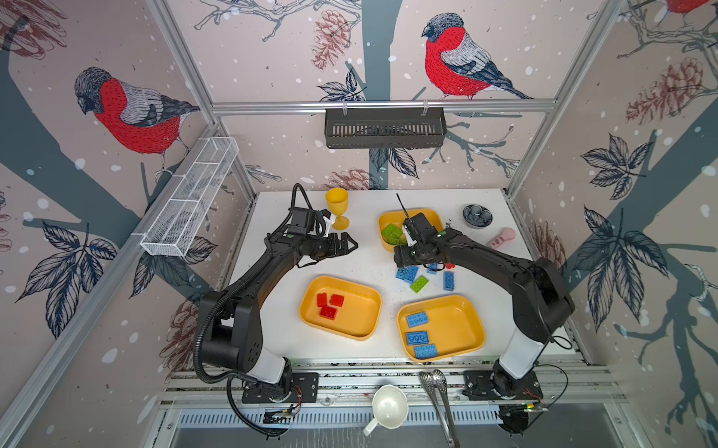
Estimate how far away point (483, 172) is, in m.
1.226
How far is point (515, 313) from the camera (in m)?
0.513
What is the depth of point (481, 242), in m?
1.066
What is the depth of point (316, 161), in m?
1.185
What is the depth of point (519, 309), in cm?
49.8
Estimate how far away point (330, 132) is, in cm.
96.6
